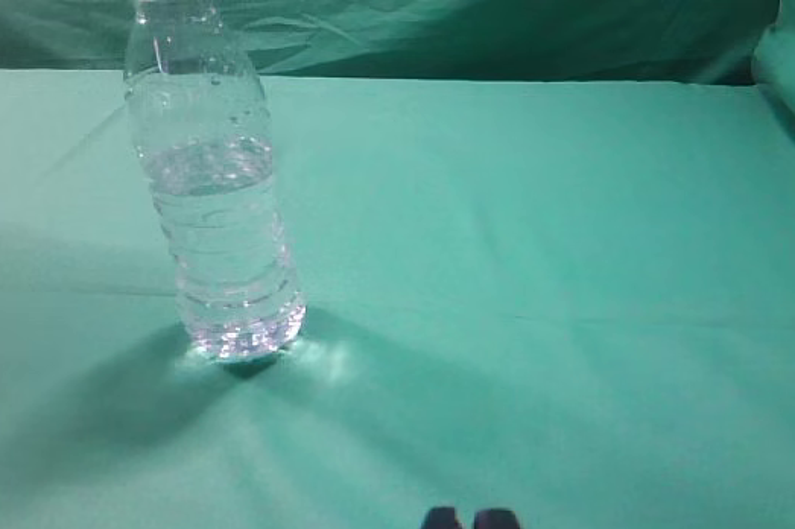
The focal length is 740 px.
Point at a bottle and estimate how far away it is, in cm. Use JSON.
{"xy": [195, 91], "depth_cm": 26.6}
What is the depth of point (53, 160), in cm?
53.4
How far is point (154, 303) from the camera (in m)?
0.39
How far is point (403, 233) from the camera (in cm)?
45.0
